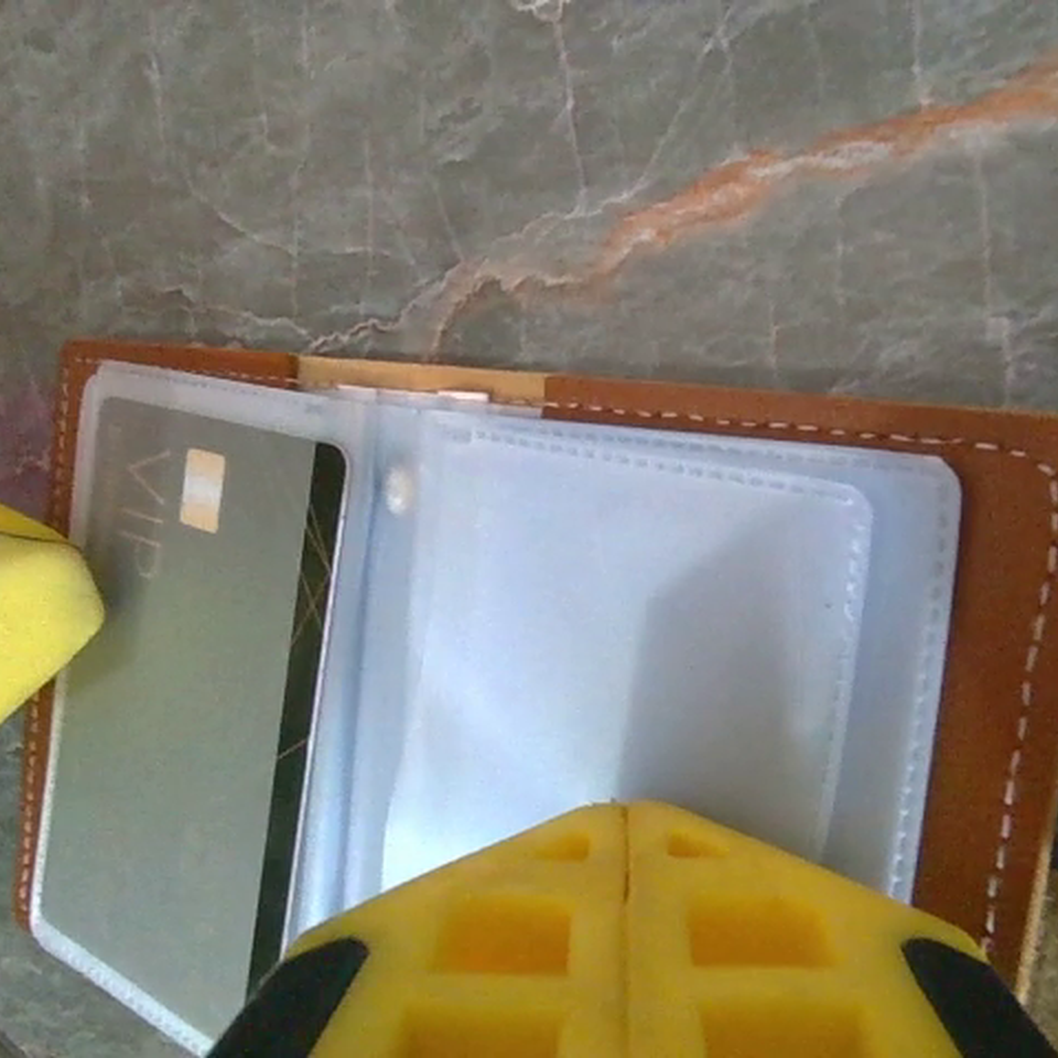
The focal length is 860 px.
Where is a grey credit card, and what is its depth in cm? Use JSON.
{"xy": [186, 710], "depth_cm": 12.1}
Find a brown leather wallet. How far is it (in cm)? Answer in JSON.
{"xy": [1032, 472], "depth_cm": 7.2}
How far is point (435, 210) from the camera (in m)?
0.11
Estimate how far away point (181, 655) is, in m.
0.12
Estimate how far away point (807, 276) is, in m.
0.09
